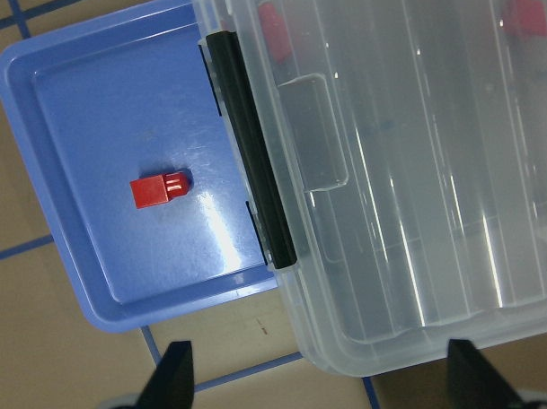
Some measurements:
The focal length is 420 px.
What move in the plane at right angles to the fingers makes the tool tip face the red block at x=154, y=189 head-on?

0.161m left, 0.032m up

Depth reading at the red block at x=154, y=189?

0.457m

